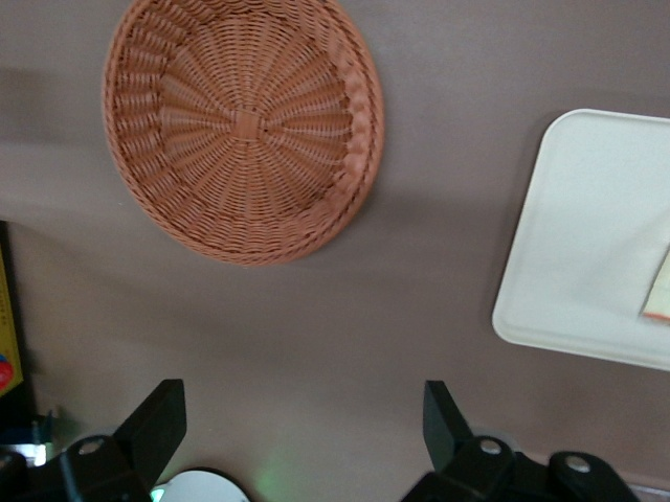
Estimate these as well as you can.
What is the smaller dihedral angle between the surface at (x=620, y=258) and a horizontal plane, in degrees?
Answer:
0
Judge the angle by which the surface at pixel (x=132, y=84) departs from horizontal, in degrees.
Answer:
58
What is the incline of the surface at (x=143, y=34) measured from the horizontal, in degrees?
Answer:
62
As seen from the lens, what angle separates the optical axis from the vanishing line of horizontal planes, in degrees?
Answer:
69
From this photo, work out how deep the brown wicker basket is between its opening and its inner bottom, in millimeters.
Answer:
44
